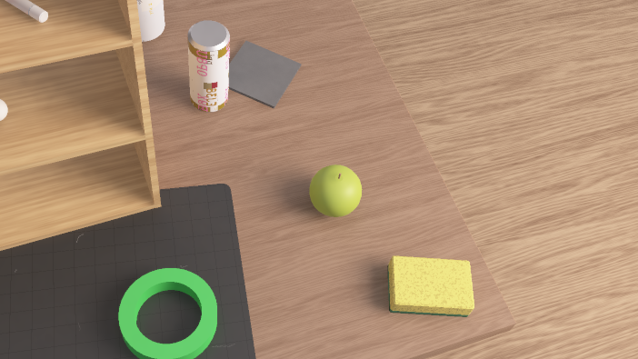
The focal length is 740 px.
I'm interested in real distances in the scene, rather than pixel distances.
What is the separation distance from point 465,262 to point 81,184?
19.55 inches

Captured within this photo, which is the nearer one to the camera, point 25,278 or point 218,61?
point 25,278

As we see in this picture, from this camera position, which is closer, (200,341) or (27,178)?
(200,341)

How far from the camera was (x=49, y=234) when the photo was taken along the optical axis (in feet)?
2.954

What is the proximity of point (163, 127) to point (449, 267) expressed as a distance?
42.8 centimetres

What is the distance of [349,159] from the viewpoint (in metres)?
1.021

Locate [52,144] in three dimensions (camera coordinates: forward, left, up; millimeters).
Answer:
(788, 285, 37)

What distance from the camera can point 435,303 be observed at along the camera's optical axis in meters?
0.888

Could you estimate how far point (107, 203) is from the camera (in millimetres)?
930

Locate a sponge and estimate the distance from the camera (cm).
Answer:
(430, 286), 89.9 cm

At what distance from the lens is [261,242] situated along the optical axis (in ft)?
3.072

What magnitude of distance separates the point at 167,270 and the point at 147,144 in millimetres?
155

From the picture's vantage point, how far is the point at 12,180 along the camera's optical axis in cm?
93.0

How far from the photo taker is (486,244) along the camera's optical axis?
6.412ft

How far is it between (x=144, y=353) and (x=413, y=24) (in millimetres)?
1752

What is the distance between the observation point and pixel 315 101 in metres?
1.068

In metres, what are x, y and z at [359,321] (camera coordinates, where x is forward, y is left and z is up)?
(0.895, -0.049, -0.172)

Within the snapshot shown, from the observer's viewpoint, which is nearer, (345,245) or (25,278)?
(25,278)
